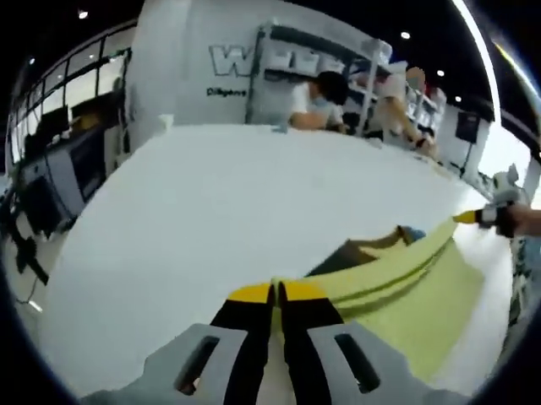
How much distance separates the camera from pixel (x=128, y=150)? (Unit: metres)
about 1.709 m
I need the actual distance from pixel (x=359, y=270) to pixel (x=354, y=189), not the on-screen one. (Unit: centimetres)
about 26.7 cm
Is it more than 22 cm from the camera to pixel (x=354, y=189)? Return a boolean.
true
